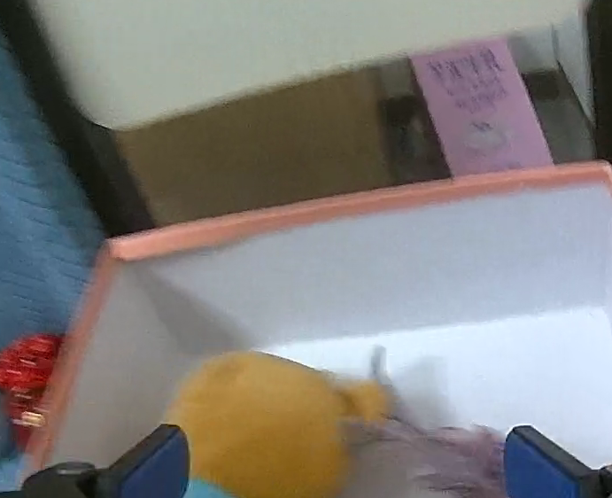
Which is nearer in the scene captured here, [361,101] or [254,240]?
[254,240]

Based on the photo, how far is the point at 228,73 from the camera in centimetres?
36.0

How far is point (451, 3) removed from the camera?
0.335 meters

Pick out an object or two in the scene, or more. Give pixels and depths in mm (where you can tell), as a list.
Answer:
- red hair clip (26, 367): 436 mm
- purple ribbon bow (450, 486)
- pink carton (482, 105): 984 mm

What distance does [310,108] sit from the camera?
0.789 metres

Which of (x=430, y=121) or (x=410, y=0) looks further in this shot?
(x=430, y=121)

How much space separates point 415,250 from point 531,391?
0.104 metres

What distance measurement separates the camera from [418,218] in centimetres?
36.2

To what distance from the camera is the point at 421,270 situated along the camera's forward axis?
1.268ft

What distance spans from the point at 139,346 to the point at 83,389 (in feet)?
0.203

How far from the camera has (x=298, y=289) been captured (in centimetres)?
40.4

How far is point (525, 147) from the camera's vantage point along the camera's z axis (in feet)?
3.131

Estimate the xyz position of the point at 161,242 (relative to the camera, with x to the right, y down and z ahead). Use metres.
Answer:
(-0.083, -0.005, 0.382)

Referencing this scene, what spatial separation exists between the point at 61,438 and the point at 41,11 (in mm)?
228

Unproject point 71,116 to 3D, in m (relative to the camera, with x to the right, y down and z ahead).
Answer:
(-0.134, -0.077, 0.363)

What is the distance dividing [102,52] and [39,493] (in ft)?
1.019

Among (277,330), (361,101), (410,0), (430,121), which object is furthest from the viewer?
(430,121)

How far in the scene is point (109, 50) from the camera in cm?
35.1
